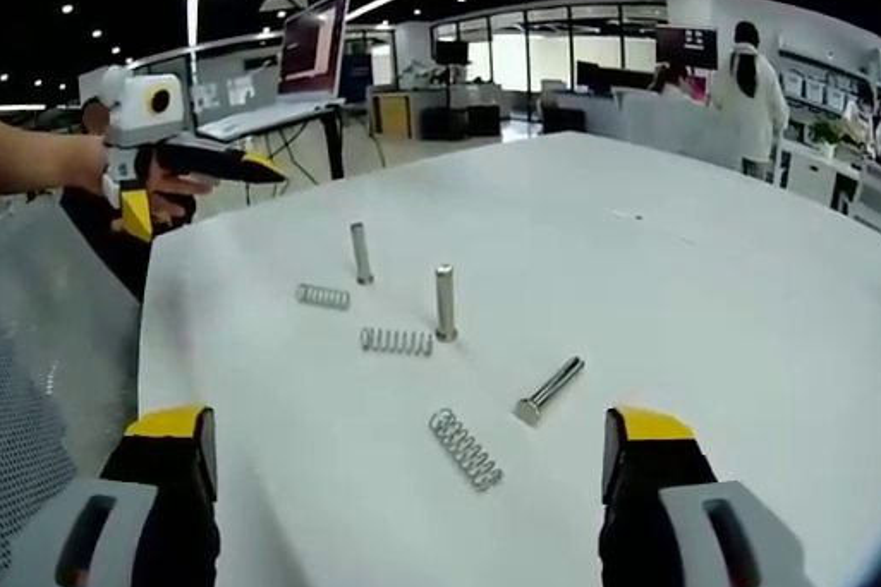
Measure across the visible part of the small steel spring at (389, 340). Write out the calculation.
Actual span ~ 5.4 cm
Opposite edges: (360, 338), (432, 345)
Apparent span = sqrt((432 - 360)**2 + (345 - 338)**2) = 72 px
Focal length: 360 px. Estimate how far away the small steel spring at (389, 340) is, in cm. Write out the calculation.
Distance = focal length * actual span / apparent span = 360 * 5.4 / 72 = 27.0 cm
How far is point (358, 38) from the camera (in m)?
5.23
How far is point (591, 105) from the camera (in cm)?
395.2
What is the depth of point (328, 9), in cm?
63.6
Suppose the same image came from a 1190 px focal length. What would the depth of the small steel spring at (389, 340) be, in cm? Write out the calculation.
Distance = focal length * actual span / apparent span = 1190 * 5.4 / 72 = 89.2 cm
